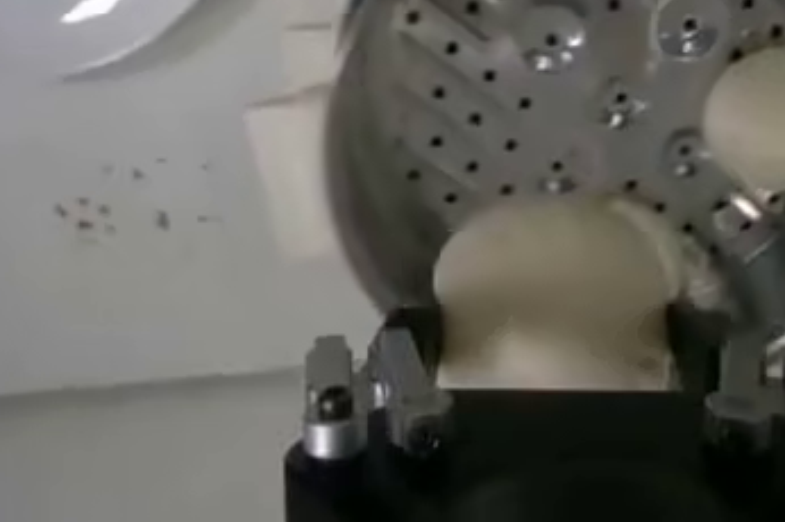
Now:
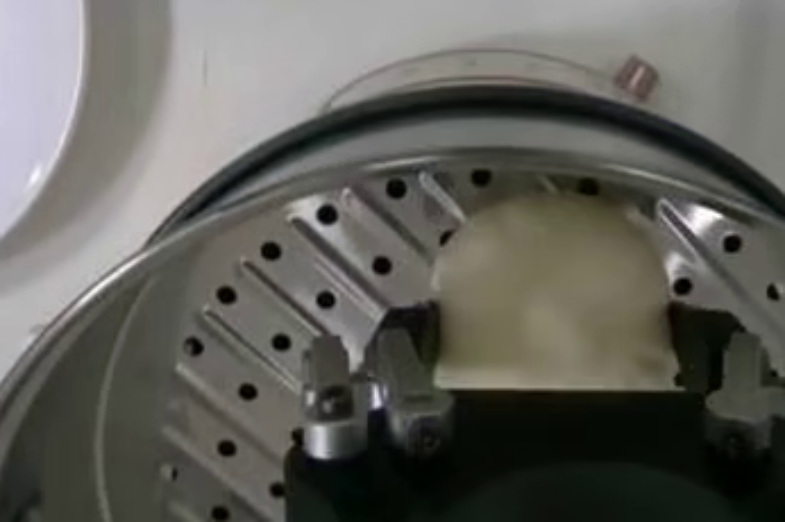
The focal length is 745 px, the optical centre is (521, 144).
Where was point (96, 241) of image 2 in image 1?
[258, 0]
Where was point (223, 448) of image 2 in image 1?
[435, 91]
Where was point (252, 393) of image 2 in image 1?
[452, 49]
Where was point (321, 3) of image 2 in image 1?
out of view
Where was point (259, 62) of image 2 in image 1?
out of view
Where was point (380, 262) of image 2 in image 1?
out of view
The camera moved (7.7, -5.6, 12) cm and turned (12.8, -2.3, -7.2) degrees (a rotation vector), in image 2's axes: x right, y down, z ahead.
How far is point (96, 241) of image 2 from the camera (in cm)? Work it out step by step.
Same point in image 1: (258, 0)
Lens distortion: small
With the camera's turn undone = (258, 0) rotated by (-12.8, 2.3, 7.2) degrees = (306, 140)
Parallax in x = 306 - 96 = 210 px
Pixels from centre = 306 - 521 = -215 px
Depth = (focal length * move right - pixels from centre * move ahead) / parallax = (745 * 7.7 - (-215) * 12) / 210 = (5736.5 - (-2580)) / 210 = 8316.5 / 210 = 39.6 cm
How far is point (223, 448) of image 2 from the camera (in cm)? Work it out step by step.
Same point in image 1: (435, 91)
Lens distortion: small
With the camera's turn undone = (435, 91) rotated by (-12.8, 2.3, 7.2) degrees = (462, 249)
Parallax in x = 462 - 223 = 239 px
Pixels from centre = 462 - 521 = -59 px
Depth = (focal length * move right - pixels from centre * move ahead) / parallax = (745 * 7.7 - (-59) * 12) / 239 = (5736.5 - (-708)) / 239 = 6444.5 / 239 = 27.0 cm
